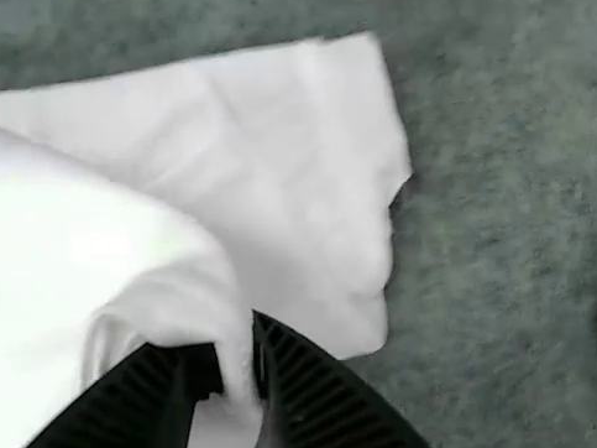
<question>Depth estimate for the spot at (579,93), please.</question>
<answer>0.235 meters</answer>
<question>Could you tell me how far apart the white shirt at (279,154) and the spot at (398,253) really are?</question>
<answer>0.062 meters</answer>
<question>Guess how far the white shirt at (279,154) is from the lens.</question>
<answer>0.209 meters</answer>
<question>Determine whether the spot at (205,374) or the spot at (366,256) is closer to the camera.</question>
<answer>The spot at (205,374)</answer>
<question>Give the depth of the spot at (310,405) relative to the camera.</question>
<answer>0.096 meters</answer>
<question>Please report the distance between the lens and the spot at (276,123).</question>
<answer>0.210 meters</answer>
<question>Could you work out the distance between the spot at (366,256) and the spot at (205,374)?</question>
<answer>0.106 meters</answer>
